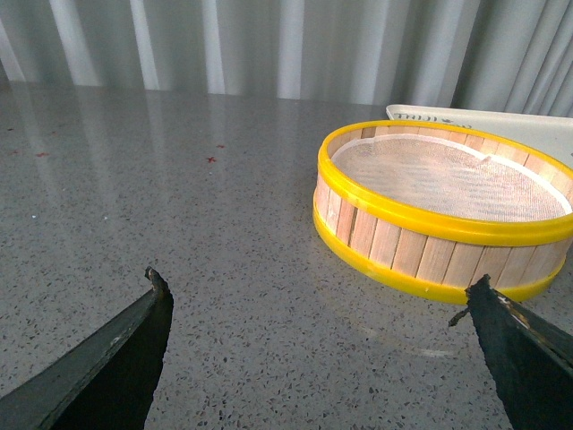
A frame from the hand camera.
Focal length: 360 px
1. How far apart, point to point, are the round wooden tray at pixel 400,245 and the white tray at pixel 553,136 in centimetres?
approximately 56.0 cm
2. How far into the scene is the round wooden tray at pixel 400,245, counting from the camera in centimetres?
approximately 24.5 cm
